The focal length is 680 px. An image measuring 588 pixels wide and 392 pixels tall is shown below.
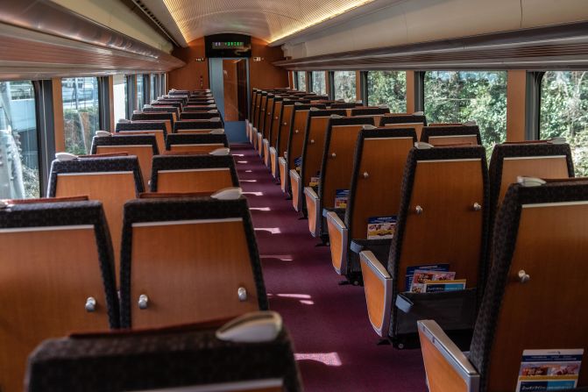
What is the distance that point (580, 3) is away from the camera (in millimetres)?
5074

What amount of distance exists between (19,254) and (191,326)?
1.42 metres

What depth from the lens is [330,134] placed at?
595 centimetres

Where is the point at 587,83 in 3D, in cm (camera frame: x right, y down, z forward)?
(228, -87, 530)

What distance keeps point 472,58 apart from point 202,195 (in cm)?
415

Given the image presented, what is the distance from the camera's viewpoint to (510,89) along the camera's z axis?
639 centimetres

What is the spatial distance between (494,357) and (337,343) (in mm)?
2250

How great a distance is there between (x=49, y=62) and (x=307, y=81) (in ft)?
55.0

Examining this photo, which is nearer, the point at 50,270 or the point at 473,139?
the point at 50,270

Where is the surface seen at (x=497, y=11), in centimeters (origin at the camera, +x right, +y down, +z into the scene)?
(199, -180, 666)

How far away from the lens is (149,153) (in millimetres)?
5375

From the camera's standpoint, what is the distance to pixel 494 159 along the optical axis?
12.7ft

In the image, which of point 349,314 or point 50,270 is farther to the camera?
point 349,314

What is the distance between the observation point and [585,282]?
101 inches

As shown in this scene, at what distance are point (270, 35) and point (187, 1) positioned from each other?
10.5m

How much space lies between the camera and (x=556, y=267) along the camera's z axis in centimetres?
252

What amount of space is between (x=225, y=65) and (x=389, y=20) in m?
16.4

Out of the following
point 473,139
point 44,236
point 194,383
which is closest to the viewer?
point 194,383

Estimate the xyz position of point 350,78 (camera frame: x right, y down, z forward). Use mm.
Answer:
(1250, -2576, 14969)

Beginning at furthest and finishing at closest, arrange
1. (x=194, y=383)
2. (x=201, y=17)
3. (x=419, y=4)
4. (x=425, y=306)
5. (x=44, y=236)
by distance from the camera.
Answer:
(x=201, y=17), (x=419, y=4), (x=425, y=306), (x=44, y=236), (x=194, y=383)

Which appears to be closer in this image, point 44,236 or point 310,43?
point 44,236

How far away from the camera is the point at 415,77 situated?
970 centimetres

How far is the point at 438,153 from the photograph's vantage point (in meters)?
3.69
